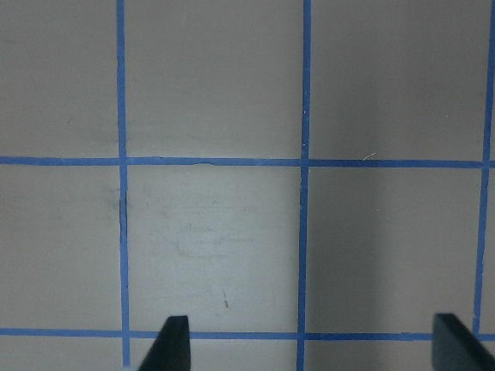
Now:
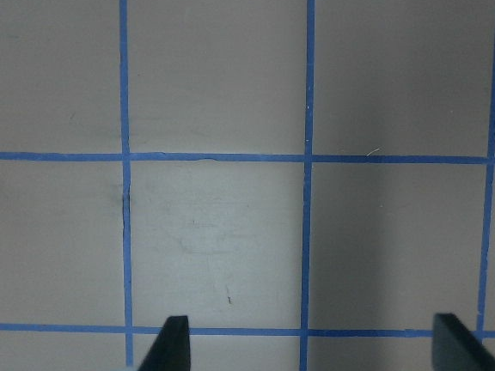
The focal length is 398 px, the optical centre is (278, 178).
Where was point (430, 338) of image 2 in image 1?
[427, 341]
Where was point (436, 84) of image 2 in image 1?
[431, 89]
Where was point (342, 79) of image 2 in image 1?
[338, 84]
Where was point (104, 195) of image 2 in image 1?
[101, 199]
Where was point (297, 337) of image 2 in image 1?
[294, 341]
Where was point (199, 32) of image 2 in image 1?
[196, 37]
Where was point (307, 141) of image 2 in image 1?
[303, 145]
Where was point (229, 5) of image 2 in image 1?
[225, 10]
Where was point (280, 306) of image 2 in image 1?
[277, 310]
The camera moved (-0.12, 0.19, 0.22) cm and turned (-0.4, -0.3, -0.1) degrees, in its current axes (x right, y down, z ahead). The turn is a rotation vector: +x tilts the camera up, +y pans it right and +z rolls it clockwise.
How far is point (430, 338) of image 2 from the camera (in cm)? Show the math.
In image 1: (427, 341)
Lens distortion: small
Corrected for the turn = (427, 341) rotated by (0.4, 0.3, 0.1) degrees = (429, 338)
Shift in x = 429 − 430 = -1 px, too small to triangulate
Depth ≈ 54.5 cm
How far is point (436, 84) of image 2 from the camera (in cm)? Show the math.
In image 1: (431, 89)
Lens distortion: small
Corrected for the turn = (431, 89) rotated by (0.4, 0.3, 0.1) degrees = (434, 86)
Shift in x = 434 − 436 = -2 px, too small to triangulate
Depth ≈ 51.7 cm
